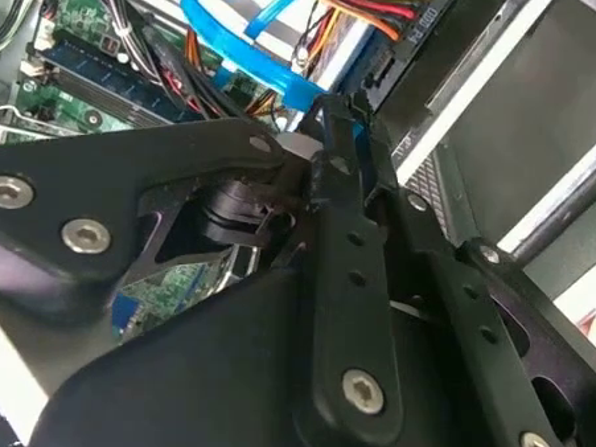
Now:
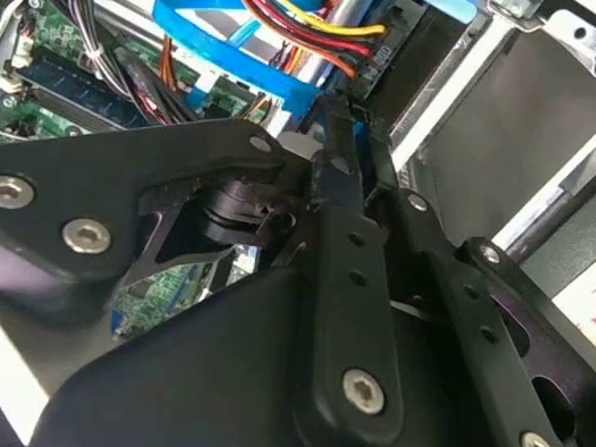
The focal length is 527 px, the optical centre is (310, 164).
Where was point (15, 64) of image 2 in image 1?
[37, 46]
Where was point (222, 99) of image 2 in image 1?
[244, 83]
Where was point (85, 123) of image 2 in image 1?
[105, 107]
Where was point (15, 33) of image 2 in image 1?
[36, 16]
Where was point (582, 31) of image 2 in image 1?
out of view
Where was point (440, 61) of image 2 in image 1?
[485, 27]
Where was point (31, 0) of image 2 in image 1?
out of view
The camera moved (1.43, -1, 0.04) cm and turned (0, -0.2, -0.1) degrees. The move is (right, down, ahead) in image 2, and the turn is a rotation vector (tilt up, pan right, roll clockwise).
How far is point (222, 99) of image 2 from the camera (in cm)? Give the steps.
In image 1: (244, 83)
Lens distortion: small
Without the rotation = (244, 83) rotated by (0, 0.2, 0.1) degrees = (246, 83)
Shift in x = 246 − 222 = 24 px
Pixels from centre = 246 − 310 = -64 px
Depth = (focal length × move right − pixels from centre × move ahead) / shift = (527 × 1.43 − (-64) × 0.04) / 24 = (753.61 − (-2.56)) / 24 = 756.17 / 24 = 31.5 cm
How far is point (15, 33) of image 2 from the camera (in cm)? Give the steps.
In image 1: (36, 16)
Lens distortion: small
Without the rotation = (36, 16) rotated by (0, 0.2, 0.1) degrees = (39, 16)
Shift in x = 39 − 15 = 24 px
Pixels from centre = 39 − 310 = -271 px
Depth = (focal length × move right − pixels from centre × move ahead) / shift = (527 × 1.43 − (-271) × 0.04) / 24 = (753.61 − (-10.84)) / 24 = 764.45 / 24 = 31.9 cm
